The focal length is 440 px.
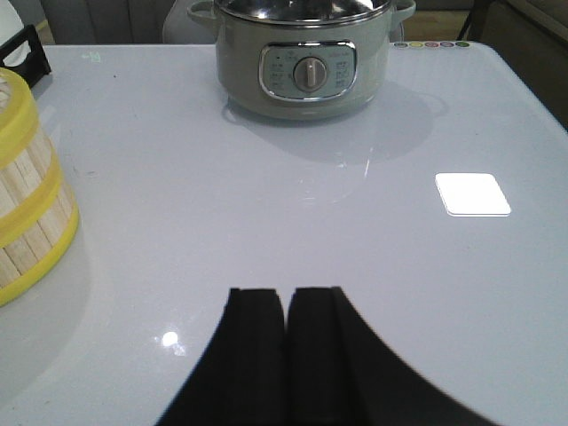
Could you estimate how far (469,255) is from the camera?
16.49 inches

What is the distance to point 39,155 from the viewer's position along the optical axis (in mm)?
389

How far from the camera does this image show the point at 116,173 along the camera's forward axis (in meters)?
0.527

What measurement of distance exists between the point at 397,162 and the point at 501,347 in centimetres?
25.0

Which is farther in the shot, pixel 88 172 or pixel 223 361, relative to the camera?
pixel 88 172

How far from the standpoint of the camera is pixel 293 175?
51.9 cm

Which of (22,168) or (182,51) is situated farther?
(182,51)

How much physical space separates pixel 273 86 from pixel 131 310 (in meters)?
0.313

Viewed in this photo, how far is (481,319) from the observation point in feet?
1.207

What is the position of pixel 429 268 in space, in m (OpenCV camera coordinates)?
(0.137, 0.061, 0.406)

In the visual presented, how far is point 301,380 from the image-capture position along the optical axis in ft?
0.282

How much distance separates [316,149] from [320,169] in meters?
0.043

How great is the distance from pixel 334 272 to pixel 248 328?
31.2 cm

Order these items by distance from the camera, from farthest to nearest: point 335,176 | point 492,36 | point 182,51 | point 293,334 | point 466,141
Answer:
point 492,36, point 182,51, point 466,141, point 335,176, point 293,334

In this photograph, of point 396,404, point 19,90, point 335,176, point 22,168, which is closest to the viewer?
point 396,404

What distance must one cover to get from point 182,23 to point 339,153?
49.8 centimetres

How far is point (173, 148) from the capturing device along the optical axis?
1.859 feet

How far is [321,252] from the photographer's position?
42.0 centimetres

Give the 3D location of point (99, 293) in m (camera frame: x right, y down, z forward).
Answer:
(-0.162, 0.081, 0.394)

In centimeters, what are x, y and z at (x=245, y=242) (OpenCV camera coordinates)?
(-3.6, 4.0, 43.6)

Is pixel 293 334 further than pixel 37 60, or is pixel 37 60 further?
pixel 37 60

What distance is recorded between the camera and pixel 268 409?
7.4 cm

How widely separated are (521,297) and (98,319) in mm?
365
